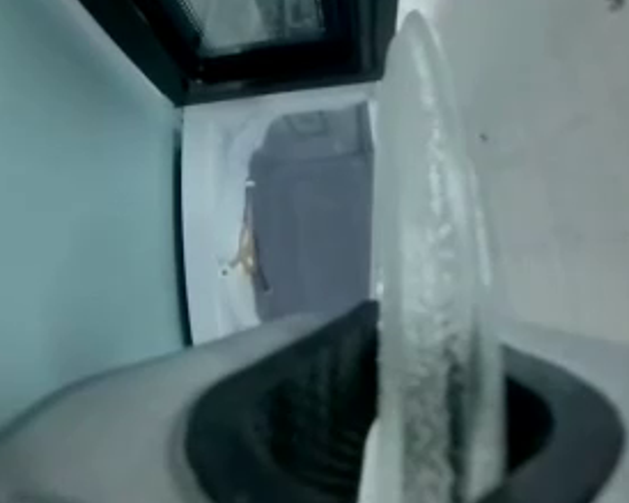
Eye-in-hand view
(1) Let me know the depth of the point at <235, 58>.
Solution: around 35.9cm
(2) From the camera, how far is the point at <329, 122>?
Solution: around 54.7cm
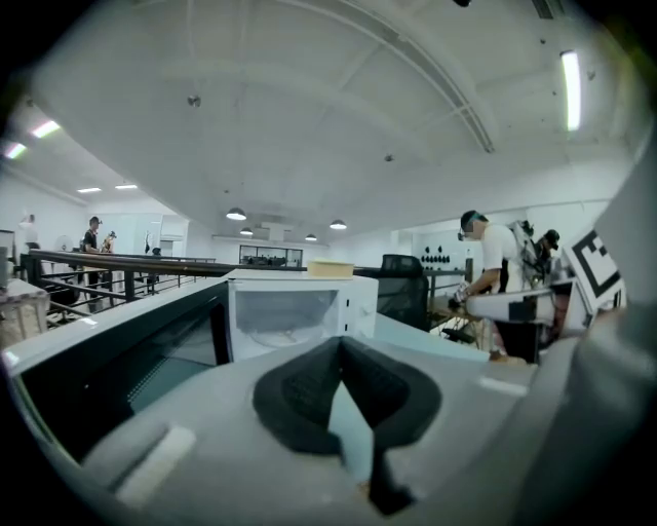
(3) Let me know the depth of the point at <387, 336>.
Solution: around 67.9cm
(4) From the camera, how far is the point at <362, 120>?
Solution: around 224.3cm
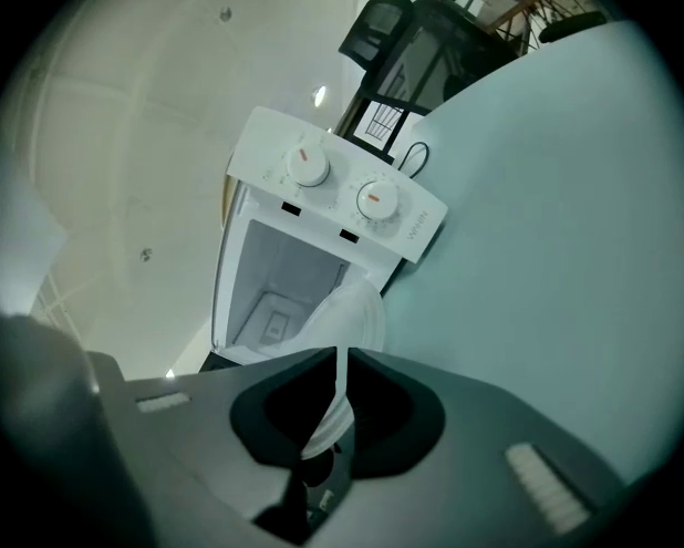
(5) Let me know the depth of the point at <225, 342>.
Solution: around 30.0cm
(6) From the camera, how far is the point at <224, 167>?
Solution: around 276.0cm
